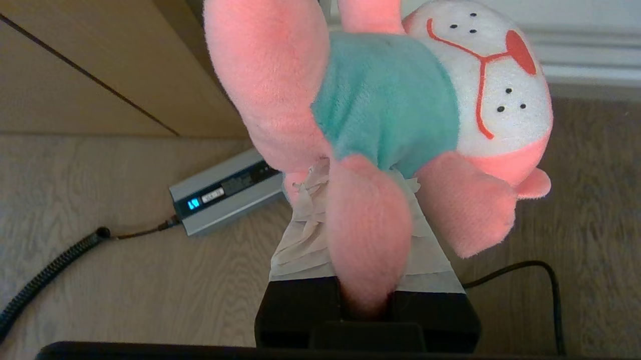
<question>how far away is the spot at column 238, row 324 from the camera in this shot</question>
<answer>Roughly 63.1 cm from the viewpoint.</answer>
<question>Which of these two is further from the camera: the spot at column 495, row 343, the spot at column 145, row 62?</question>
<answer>Probably the spot at column 495, row 343.</answer>
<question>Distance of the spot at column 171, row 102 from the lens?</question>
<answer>About 50.6 cm.</answer>
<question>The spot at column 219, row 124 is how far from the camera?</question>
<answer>About 59.9 cm from the camera.</answer>
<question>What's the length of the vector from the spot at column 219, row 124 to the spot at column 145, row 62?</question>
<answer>I'd say 21.3 cm.</answer>
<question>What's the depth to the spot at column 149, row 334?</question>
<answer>Approximately 63.4 cm.</answer>
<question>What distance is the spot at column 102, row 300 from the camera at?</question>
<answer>I'd say 64.9 cm.</answer>
